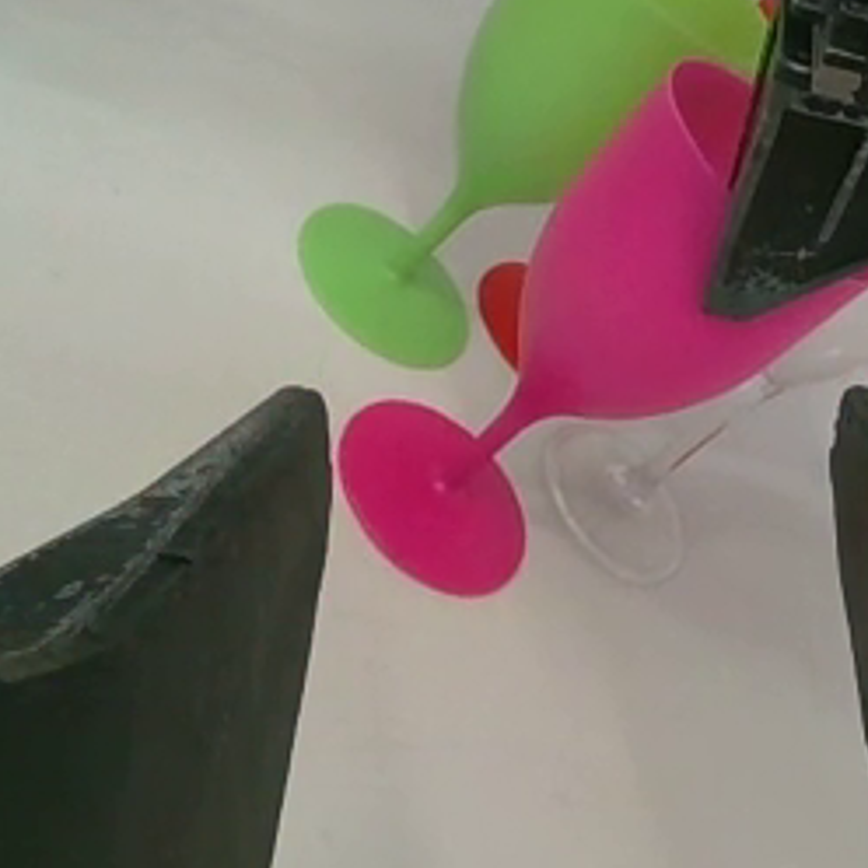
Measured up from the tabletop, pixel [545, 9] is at 0.137 metres.
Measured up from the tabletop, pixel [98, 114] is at 0.000 metres.
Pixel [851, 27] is 0.227 metres above the tabletop.
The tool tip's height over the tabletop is 0.213 metres.
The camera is 0.293 metres above the tabletop.
